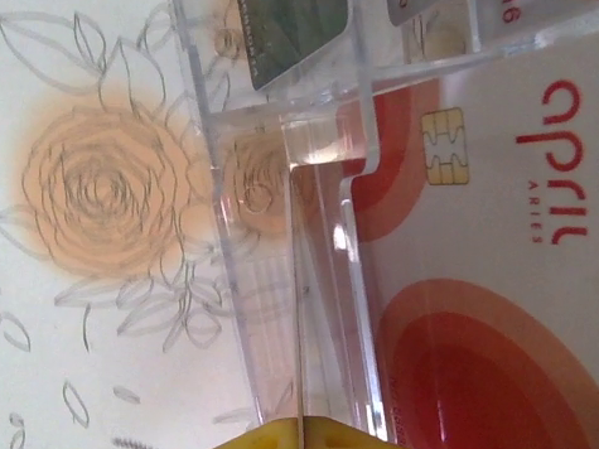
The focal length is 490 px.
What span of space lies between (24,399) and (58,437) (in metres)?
0.014

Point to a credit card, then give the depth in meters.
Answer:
[300, 305], 0.124 meters

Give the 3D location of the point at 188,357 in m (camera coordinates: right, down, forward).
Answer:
(-0.029, 0.035, 0.128)

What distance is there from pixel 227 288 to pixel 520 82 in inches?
3.46

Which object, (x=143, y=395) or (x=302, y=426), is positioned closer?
(x=302, y=426)

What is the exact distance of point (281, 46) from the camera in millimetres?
115

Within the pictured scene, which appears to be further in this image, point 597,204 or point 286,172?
point 286,172

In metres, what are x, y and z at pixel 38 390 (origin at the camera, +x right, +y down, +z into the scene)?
(-0.069, 0.044, 0.126)

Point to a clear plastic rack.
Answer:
(254, 206)

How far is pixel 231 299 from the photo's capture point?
126mm

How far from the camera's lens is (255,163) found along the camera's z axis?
121mm

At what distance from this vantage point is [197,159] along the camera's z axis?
121 mm

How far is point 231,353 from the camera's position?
0.128 meters

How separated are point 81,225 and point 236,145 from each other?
4.3 cm

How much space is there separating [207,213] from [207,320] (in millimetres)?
28

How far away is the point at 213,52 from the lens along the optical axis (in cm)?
11.7

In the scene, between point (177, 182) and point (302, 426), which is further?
point (177, 182)

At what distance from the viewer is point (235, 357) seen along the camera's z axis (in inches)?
5.06

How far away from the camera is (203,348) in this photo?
12.8 centimetres
